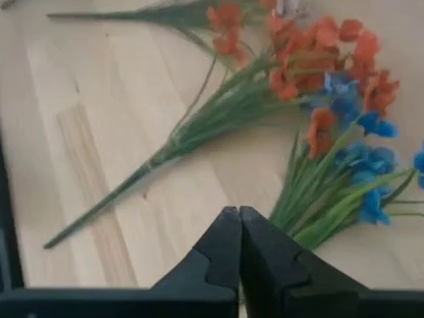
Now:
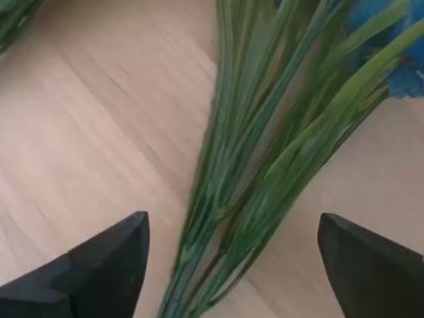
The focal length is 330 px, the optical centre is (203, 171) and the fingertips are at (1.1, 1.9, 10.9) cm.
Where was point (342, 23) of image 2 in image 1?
[347, 183]
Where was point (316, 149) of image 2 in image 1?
[319, 232]
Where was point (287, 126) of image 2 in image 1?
[309, 222]
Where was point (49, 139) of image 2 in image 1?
[193, 198]
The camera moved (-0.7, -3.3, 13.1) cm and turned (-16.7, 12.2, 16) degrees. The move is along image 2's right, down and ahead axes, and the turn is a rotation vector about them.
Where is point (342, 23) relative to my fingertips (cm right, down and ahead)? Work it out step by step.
In image 1: (347, 183)
Lens distortion: small
With the camera's turn undone = (347, 183) rotated by (16.7, -12.2, -16) degrees = (259, 58)
Shift in x = 259 - 342 = -83 px
Pixels from centre = 259 - 203 = 56 px
Depth = (focal length * move right - pixels from centre * move ahead) / shift = (330 * (-0.7) - 56 * 13.1) / (-83) = (-231 - 733.6) / (-83) = -964.6 / (-83) = 11.6 cm
Right of the camera = (x - centre x) * depth / focal length = (342 - 203) * 11.6 / 330 = 4.9 cm
Down from the camera = (y - centre y) * depth / focal length = (23 - 171) * 11.6 / 330 = -5.2 cm
Offset = (right, down, depth) - fingertips = (4.9, -5.2, 11.6) - (1.1, 1.9, 10.9) = (3.8, -7.1, 0.7) cm
Between the fingers? no
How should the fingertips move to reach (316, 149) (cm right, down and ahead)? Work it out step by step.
In image 1: (319, 232)
Lens distortion: small
With the camera's turn undone = (319, 232) rotated by (16.7, -12.2, -16) degrees = (243, 112)
Shift in x = 243 - 316 = -73 px
Pixels from centre = 243 - 203 = 40 px
Depth = (focal length * move right - pixels from centre * move ahead) / shift = (330 * (-0.7) - 40 * 13.1) / (-73) = (-231 - 524) / (-73) = -755 / (-73) = 10.3 cm
Right of the camera = (x - centre x) * depth / focal length = (316 - 203) * 10.3 / 330 = 3.5 cm
Down from the camera = (y - centre y) * depth / focal length = (149 - 171) * 10.3 / 330 = -0.7 cm
Offset = (right, down, depth) - fingertips = (3.5, -0.7, 10.3) - (1.1, 1.9, 10.9) = (2.4, -2.6, -0.6) cm
Between the fingers? no
